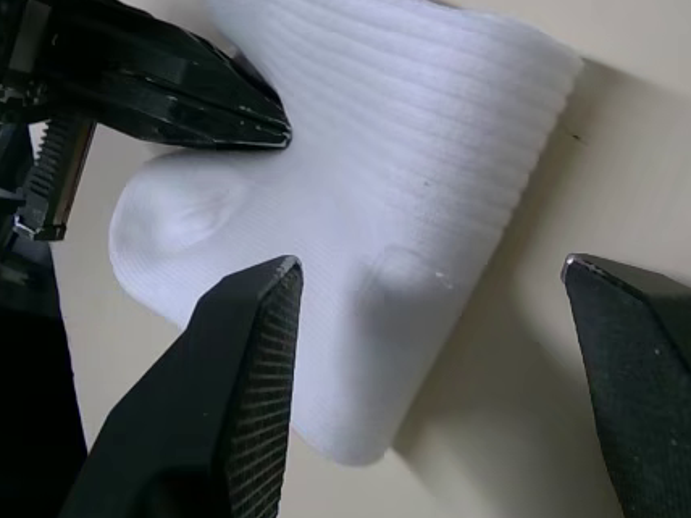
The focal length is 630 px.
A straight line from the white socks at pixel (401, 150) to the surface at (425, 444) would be five centimetres long.
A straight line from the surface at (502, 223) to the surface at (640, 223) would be two centimetres long.
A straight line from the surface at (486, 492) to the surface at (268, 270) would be five centimetres long.
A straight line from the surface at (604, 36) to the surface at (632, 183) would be three centimetres long.
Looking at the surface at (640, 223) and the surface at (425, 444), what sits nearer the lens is the surface at (640, 223).
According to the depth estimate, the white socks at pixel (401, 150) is eleven centimetres from the camera.
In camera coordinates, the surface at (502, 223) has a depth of eleven centimetres.
